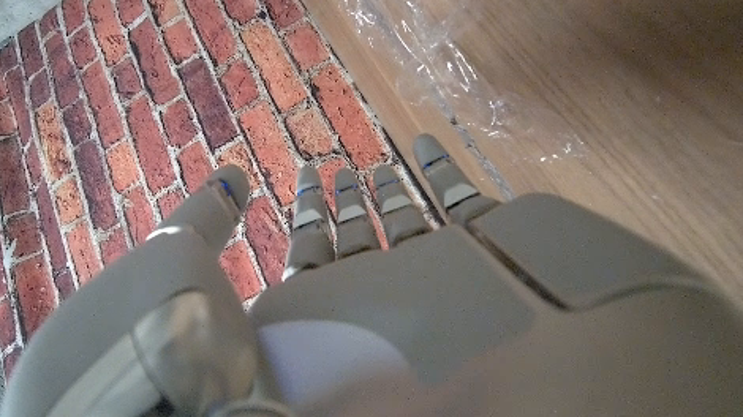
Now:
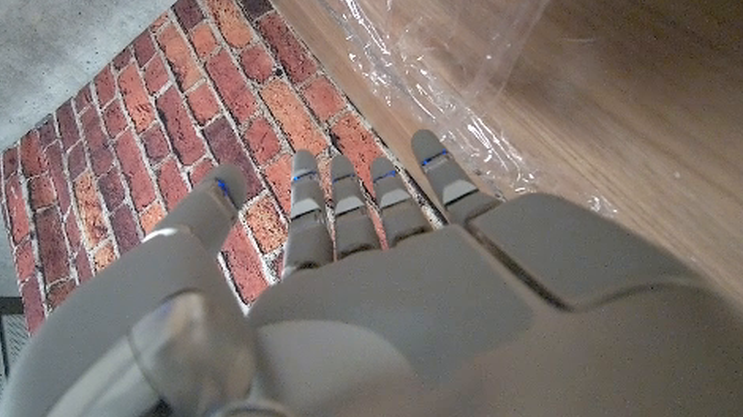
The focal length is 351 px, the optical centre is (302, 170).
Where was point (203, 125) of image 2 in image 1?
[178, 64]
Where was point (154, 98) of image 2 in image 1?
[127, 30]
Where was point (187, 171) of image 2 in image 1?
[159, 110]
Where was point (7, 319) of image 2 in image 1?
out of view
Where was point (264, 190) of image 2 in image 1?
[238, 136]
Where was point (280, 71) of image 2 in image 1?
[264, 14]
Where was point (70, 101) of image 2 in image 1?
[34, 25]
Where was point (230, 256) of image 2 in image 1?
hidden
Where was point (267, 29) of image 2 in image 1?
out of view
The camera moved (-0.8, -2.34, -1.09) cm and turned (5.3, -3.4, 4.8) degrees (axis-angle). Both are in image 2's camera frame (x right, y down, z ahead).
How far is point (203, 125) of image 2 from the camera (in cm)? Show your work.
Same point in image 1: (178, 64)
Lens distortion: small, but non-square pixels can throw off triangulation
Depth by eye ≈ 73.8 cm
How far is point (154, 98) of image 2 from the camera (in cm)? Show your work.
Same point in image 1: (127, 30)
Lens distortion: small, but non-square pixels can throw off triangulation
Depth by eye ≈ 80.4 cm
